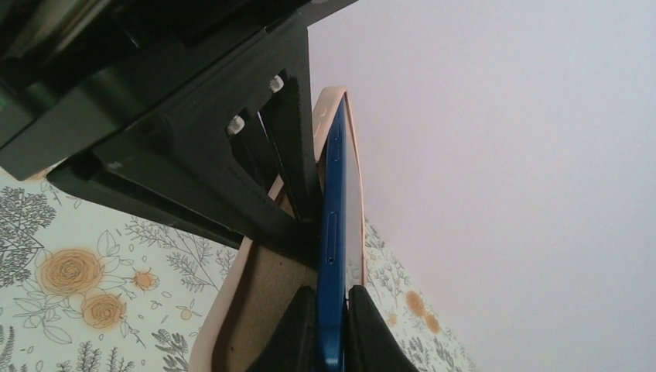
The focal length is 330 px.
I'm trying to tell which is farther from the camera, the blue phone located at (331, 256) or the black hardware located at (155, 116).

The blue phone

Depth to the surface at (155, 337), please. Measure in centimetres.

Approximately 27.8 cm

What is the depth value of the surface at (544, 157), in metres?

Approximately 0.402 m

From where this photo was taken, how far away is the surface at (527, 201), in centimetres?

Approximately 42.5 cm

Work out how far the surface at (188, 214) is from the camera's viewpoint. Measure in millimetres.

Approximately 98 mm

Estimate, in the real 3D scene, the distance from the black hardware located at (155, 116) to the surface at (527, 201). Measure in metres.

Approximately 0.465 m

